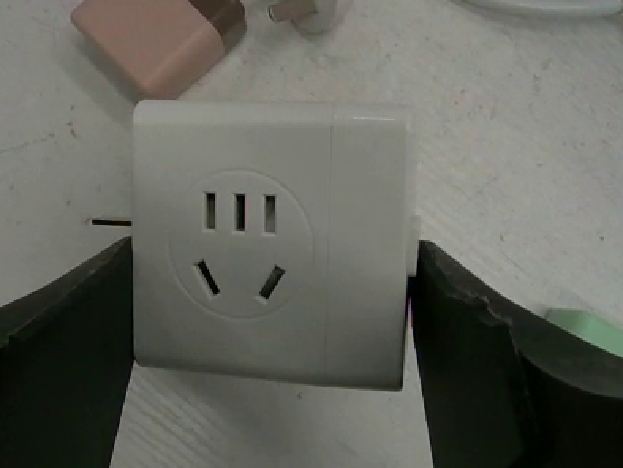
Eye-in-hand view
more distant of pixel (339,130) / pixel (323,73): Pixel (323,73).
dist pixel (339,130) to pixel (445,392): 0.05 metres.
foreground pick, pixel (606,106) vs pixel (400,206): Pixel (400,206).
